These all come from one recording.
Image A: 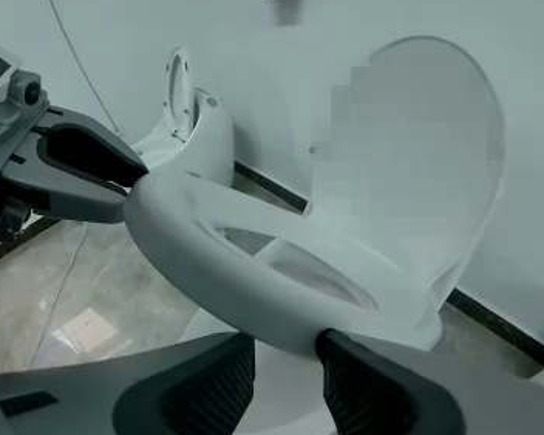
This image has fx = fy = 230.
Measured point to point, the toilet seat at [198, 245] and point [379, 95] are 16 in apart.
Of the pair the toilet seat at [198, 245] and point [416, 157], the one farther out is point [416, 157].
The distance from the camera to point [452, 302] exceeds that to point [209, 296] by 24 in.
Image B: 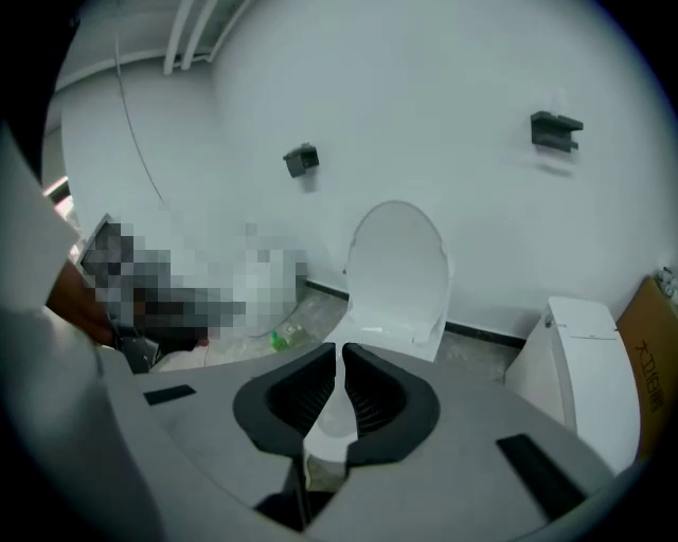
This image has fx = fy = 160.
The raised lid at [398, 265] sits 19 in from the camera.
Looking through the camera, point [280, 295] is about 45 in away.
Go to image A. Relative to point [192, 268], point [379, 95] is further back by 10 in.
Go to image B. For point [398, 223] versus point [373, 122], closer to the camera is point [398, 223].
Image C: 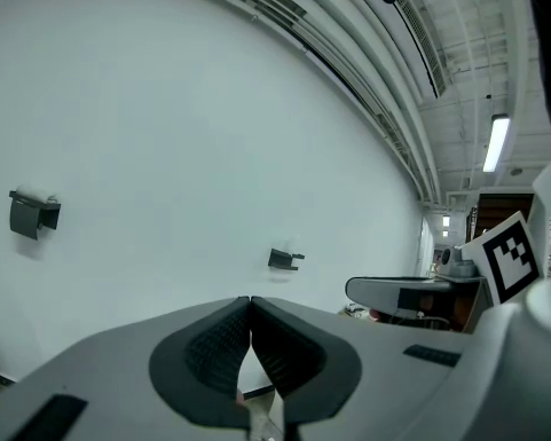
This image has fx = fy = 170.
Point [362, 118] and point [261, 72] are 49 in apart.
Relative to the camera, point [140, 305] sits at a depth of 21 in.
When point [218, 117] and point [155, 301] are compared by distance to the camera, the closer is point [155, 301].
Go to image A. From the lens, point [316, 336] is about 4 in away.
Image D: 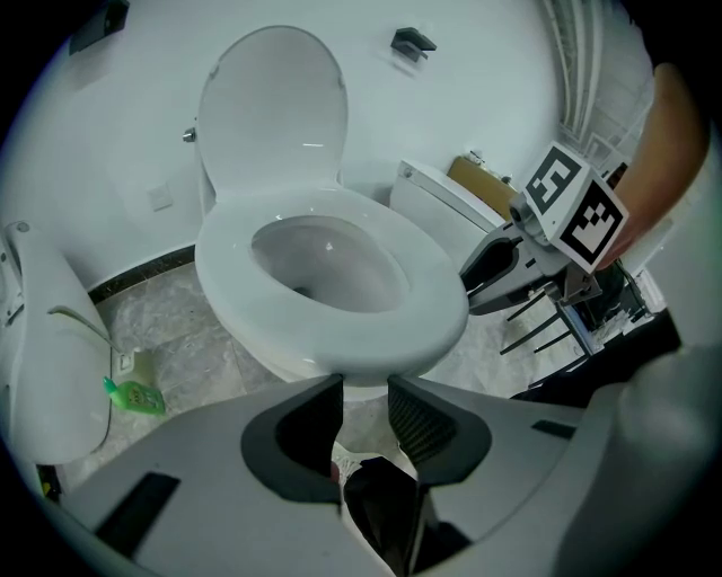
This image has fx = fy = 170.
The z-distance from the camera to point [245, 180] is 12 in.
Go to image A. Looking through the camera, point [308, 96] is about 33 in away.
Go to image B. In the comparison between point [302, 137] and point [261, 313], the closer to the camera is point [302, 137].
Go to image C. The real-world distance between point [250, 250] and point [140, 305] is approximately 22 in.
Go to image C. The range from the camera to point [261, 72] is 32 in.
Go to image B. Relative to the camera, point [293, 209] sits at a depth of 43 in.
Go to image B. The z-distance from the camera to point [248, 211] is 59 in.
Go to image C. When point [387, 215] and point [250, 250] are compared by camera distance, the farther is point [387, 215].
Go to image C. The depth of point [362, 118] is 61 in.
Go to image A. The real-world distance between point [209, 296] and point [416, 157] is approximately 16 in.
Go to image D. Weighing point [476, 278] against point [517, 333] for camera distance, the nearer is point [476, 278].
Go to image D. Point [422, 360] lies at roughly 4 in from the camera.
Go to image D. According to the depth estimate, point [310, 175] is 15 in from the camera.
